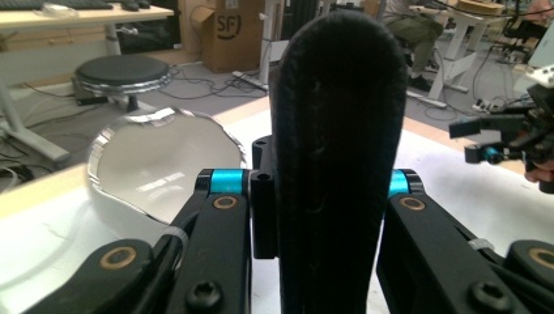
Say the depth of pixel column 122, row 104.
1.90 metres
Check which of pixel column 75, row 207 and pixel column 141, row 38 is farther from the camera.
pixel column 141, row 38
More than 0.1 metres between the camera and the round reflective bowl-like dish at column 160, row 162?
yep
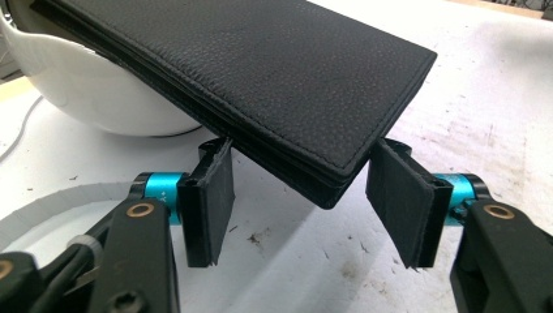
Say the depth of the white round bowl at column 98, row 98.
0.14 metres
Check which of pixel column 365, row 30 and pixel column 530, row 72 is farther from the camera.
pixel column 530, row 72
More than 0.083 metres between the camera and pixel column 342, row 30?
yep
